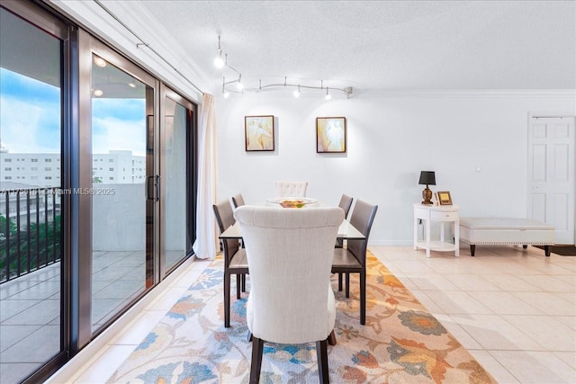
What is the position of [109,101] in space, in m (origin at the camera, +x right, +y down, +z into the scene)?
(-1.40, -0.71, 2.12)

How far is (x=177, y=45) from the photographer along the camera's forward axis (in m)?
2.80

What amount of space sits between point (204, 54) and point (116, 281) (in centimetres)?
250

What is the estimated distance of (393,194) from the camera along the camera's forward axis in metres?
4.46

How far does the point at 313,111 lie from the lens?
4426 millimetres

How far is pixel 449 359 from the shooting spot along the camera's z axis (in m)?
1.73

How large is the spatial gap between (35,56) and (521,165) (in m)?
5.97

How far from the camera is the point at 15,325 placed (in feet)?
5.09

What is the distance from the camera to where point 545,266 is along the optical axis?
3.50 meters

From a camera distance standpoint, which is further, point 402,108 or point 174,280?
point 402,108

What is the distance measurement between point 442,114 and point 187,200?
422 centimetres

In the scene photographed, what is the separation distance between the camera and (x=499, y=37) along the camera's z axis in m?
2.68

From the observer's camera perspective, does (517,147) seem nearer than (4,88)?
No

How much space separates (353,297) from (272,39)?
105 inches

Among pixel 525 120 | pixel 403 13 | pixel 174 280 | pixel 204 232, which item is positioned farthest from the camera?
pixel 525 120

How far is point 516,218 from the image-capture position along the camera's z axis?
4.19 m

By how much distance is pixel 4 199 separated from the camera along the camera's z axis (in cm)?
133

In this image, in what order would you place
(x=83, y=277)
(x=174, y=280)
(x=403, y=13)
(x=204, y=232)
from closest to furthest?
(x=83, y=277)
(x=403, y=13)
(x=174, y=280)
(x=204, y=232)

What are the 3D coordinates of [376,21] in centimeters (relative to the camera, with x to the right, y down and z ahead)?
(77, -149, 236)

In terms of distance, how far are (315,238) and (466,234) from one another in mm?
3781

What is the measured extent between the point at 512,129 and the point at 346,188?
2.85 meters

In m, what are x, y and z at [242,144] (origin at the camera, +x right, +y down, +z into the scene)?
(-0.75, -0.78, 4.44)

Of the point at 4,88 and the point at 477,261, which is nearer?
the point at 4,88
